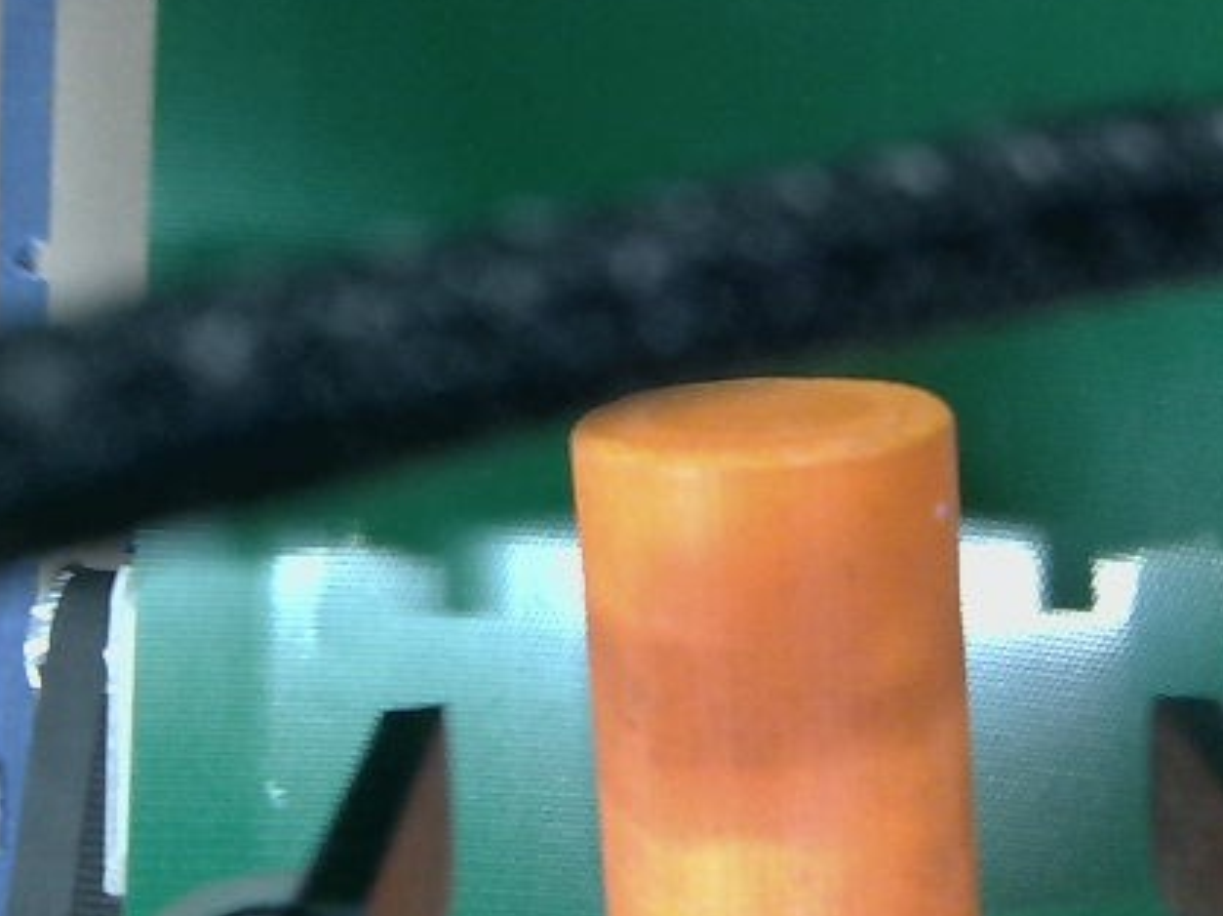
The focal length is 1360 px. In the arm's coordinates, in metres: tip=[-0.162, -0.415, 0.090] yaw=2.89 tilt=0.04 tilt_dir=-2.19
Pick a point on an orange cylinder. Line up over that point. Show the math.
Orange cylinder: pixel (768, 522)
Where the gripper would land: (792, 752)
Error right in the picture ≈ -0.004 m
Error up in the picture ≈ 0.034 m
Picture right, in the arm's axes = (cos(yaw), sin(yaw)) = (cos(2.89), sin(2.89)) = (-0.969, 0.249)
Picture up, in the arm's axes = (-sin(yaw), cos(yaw)) = (-0.249, -0.969)
Move = error right × picture right + error up × picture up = -0.004 × (-0.969, 0.249) + 0.034 × (-0.249, -0.969) = (-0.005, -0.034) m
Goal = tip + move = (-0.162, -0.415) + (-0.005, -0.034) = (-0.167, -0.449) m
Distance to move = √((-0.005)² + (-0.034)²) = 0.034 m
Lined up to begin with (within 0.02 m)? 0.034 ≥ 0.02, so no
